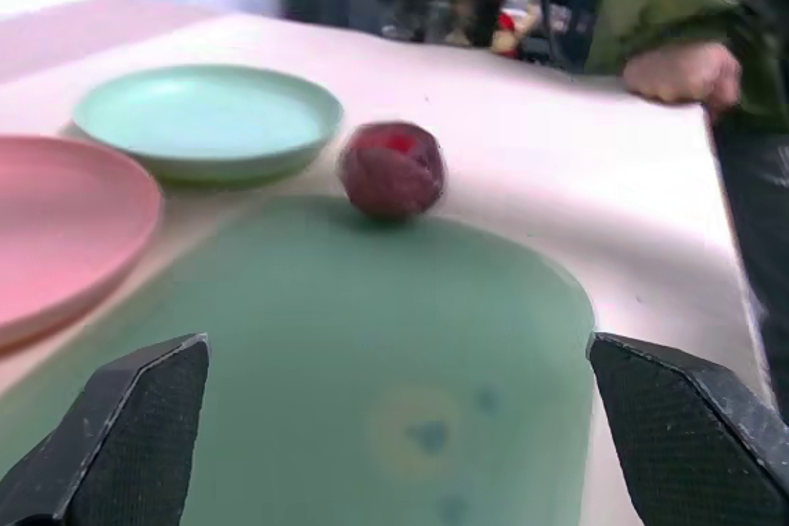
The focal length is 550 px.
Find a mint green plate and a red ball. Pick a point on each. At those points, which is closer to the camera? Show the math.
Mint green plate: at (194, 122), depth ≈ 42.6 cm
Red ball: at (392, 170), depth ≈ 29.4 cm
Depths: 29.4 < 42.6
Closer to the camera: red ball
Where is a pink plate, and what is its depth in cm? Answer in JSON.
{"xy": [28, 226], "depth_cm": 30.1}
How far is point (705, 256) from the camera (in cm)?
32.9
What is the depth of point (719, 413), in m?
0.067
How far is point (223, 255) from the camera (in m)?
0.295
